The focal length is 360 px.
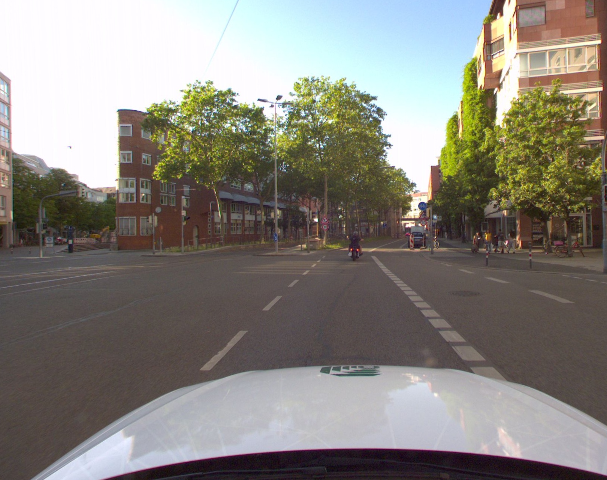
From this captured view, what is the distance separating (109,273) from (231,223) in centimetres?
5470

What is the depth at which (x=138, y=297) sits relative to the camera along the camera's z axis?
30.3 feet

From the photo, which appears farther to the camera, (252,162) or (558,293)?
(252,162)

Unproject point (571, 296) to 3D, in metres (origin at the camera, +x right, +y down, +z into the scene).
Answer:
(5.76, 1.20, 7.22)

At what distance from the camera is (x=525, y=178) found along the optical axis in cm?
1838

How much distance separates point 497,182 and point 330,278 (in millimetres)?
17698

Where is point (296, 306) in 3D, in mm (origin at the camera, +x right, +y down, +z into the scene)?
(-101, 1305, 7425)

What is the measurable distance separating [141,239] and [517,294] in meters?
48.6

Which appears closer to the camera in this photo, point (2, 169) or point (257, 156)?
point (257, 156)

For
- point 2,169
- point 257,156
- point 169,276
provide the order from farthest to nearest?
1. point 2,169
2. point 257,156
3. point 169,276

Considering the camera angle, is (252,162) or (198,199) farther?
(198,199)

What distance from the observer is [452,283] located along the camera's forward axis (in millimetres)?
9688

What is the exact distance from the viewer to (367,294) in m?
8.42

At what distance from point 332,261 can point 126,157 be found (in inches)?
1559

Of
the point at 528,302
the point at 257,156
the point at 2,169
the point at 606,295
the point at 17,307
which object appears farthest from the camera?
the point at 2,169

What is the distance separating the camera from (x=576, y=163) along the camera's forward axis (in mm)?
20447

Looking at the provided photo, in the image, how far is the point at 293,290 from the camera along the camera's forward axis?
9.27m

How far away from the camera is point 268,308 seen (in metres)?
7.20

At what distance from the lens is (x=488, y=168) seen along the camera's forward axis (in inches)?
951

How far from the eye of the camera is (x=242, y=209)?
7433cm

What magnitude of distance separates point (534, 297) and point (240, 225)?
6878cm

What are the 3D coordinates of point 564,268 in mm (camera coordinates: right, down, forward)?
(10082, 1083, 12949)

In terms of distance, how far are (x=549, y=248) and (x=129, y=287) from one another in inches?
969
